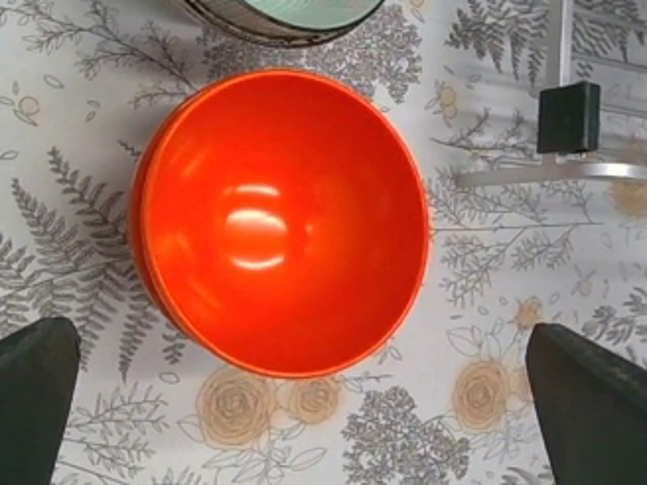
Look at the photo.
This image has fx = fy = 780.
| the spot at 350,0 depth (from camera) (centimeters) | 30.7 |
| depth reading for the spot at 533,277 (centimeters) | 44.6 |
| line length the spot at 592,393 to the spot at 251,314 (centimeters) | 20.9 |
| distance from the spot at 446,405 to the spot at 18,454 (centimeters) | 32.4 |
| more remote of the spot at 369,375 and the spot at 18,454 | spot at 369,375 |
